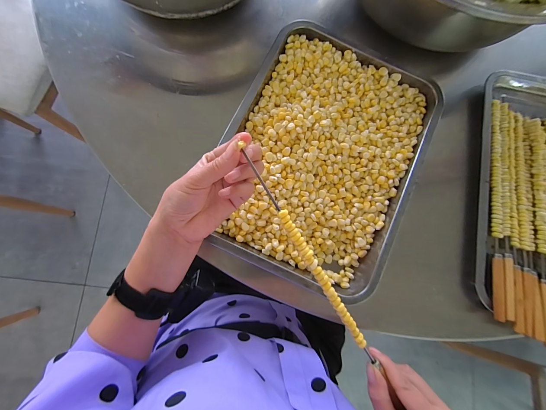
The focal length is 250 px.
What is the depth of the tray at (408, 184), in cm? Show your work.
Endpoints: (366, 47), (275, 275)
Physical size ≈ 35.6 cm
Size in pixels = √((366 − 275)² + (275 − 47)²) = 245 px
Distance = focal length × physical size / size in pixels = 250 × 35.6 / 245 = 36.3 cm
